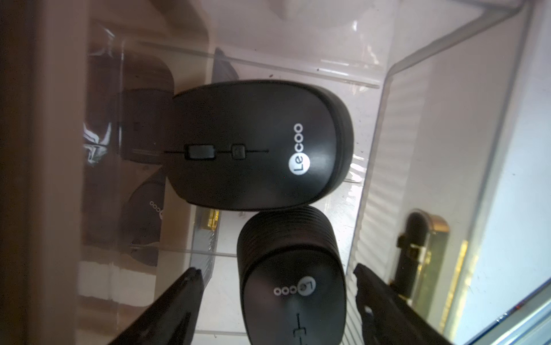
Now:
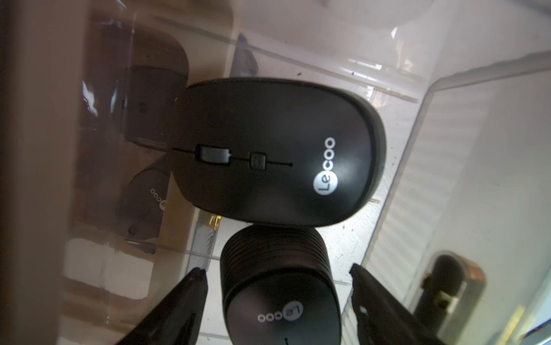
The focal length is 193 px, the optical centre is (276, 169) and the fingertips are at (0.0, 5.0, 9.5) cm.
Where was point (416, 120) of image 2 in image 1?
[380, 104]
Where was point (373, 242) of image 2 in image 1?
[360, 220]
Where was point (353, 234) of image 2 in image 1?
[343, 217]
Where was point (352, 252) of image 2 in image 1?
[343, 233]
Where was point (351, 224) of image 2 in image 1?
[340, 208]
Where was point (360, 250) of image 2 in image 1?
[350, 230]
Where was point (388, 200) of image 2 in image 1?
[367, 179]
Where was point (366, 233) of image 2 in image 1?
[352, 214]
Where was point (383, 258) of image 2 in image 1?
[369, 232]
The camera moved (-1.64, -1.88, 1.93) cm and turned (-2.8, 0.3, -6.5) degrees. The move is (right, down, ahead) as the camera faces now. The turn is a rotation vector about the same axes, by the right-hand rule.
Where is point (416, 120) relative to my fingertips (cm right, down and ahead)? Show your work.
Match in image 1: (380, 104)
Lens distortion: small
Corrected for the turn = (380, 104) rotated by (2.8, -0.3, 6.5) degrees = (388, 106)
Parallax in x = 388 - 416 = -28 px
Pixels from centre = 388 - 276 = 112 px
Depth = (focal length * move right - pixels from centre * move ahead) / parallax = (193 * (-1.64) - 112 * 1.93) / (-28) = (-316.52 - 216.16) / (-28) = -532.68 / (-28) = 19.0 cm
Right of the camera ≈ 13.9 cm
Down from the camera ≈ -4.5 cm
Offset = (right, down, depth) - fingertips = (13.9, -4.5, 19.0) - (0.0, 5.0, 9.5) = (13.9, -9.5, 9.5) cm
Between the fingers? no
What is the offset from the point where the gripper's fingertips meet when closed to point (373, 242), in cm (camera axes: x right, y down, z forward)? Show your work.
Match in image 1: (360, 220)
Lens distortion: small
Corrected for the turn = (360, 220) rotated by (2.8, -0.3, 6.5) degrees = (352, 219)
Parallax in y = 219 - 242 = -23 px
Pixels from centre = 219 - 169 = 50 px
Depth = (focal length * move down - pixels from centre * move ahead) / parallax = (193 * (-1.88) - 50 * 1.93) / (-23) = (-362.84 - 96.5) / (-23) = -459.34 / (-23) = 20.0 cm
Right of the camera ≈ 10.1 cm
Down from the camera ≈ 7.1 cm
Offset = (right, down, depth) - fingertips = (10.1, 7.1, 20.0) - (0.0, 5.0, 9.5) = (10.1, 2.1, 10.5) cm
Between the fingers? no
